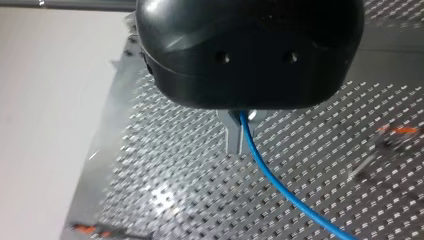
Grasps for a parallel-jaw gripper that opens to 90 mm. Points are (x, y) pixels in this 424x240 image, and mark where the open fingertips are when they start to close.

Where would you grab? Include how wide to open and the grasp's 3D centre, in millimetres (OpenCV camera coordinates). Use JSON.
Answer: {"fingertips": [[353, 159], [371, 174]], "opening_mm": 29, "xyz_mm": [196, 53, 406]}

